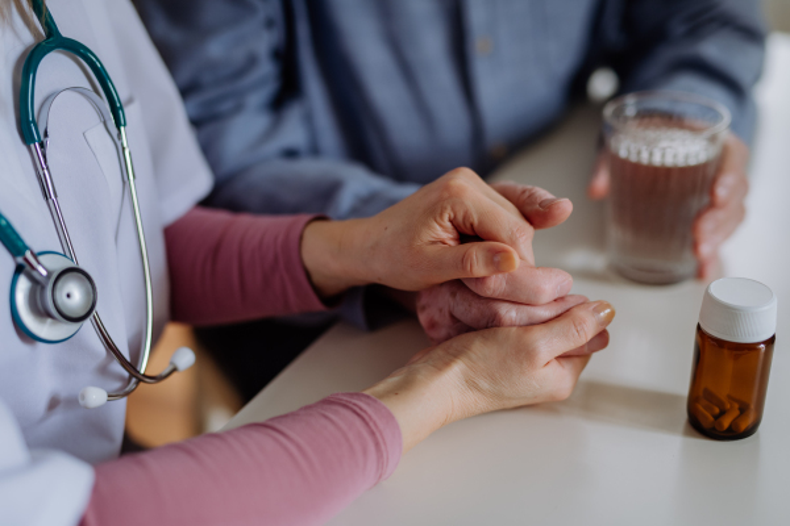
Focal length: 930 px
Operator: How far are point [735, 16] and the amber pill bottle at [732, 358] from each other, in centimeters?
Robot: 48.3
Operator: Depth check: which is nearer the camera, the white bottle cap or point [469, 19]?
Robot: white bottle cap
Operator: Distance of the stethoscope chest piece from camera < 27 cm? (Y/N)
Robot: N
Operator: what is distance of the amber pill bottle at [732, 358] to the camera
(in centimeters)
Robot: 47.3
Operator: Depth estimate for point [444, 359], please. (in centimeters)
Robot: 52.4
